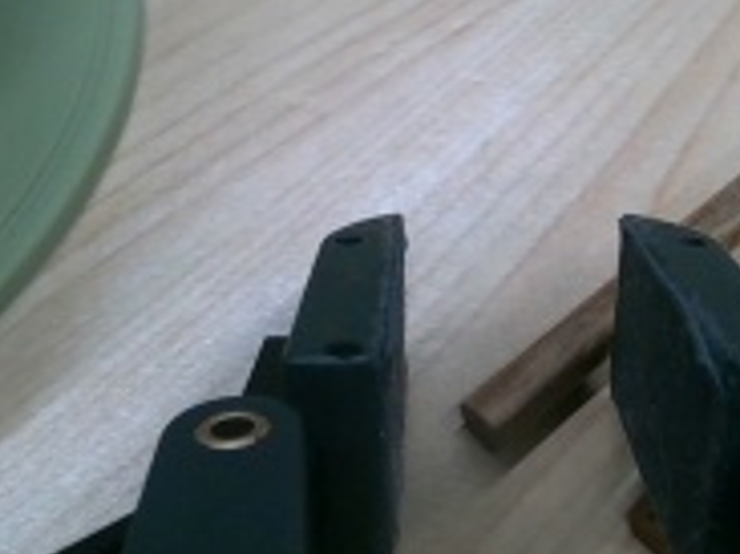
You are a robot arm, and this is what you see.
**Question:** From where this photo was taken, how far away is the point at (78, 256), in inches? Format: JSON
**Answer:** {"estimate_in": 4.7}

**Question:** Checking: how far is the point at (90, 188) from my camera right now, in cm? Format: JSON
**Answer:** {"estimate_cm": 12.5}

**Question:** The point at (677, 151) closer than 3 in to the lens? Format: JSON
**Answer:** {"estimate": false}

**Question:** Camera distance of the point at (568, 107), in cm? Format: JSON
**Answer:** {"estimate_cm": 13.5}

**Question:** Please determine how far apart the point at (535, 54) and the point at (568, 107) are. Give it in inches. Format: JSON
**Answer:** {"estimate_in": 0.5}

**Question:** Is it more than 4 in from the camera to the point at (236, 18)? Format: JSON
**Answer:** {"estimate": true}

